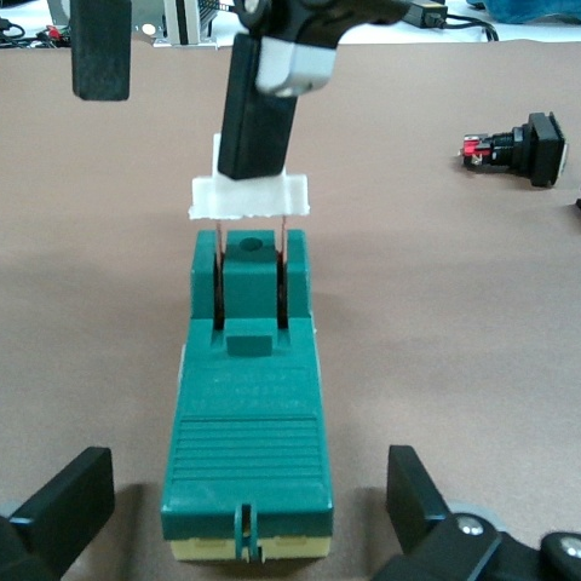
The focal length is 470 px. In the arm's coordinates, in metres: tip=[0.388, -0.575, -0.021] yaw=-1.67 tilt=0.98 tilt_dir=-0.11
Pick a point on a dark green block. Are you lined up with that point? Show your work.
Dark green block: at (247, 413)
Where the gripper would land, going straight down: (247, 473)
Gap right in the picture: about 0.002 m
Gap up in the picture: about -0.006 m (measured parallel to the ground, though from here the point appears above the landing spot)
Picture right, in the arm's axes = (cos(yaw), sin(yaw)) = (cos(-1.67), sin(-1.67)) = (-0.099, -0.995)
Picture up, in the arm's axes = (-sin(yaw), cos(yaw)) = (0.995, -0.099)
Move = gap right * picture right + gap up * picture up = 0.002 * (-0.099, -0.995) + (-0.006) * (0.995, -0.099) = (-0.006, -0.001) m
Target = tip + move = (0.388, -0.575) + (-0.006, -0.001) = (0.382, -0.576) m
Distance to move = sqrt((-0.006)^2 + (-0.001)^2) = 0.006 m
Lined up (within 0.02 m)? 0.006 < 0.02, so yes
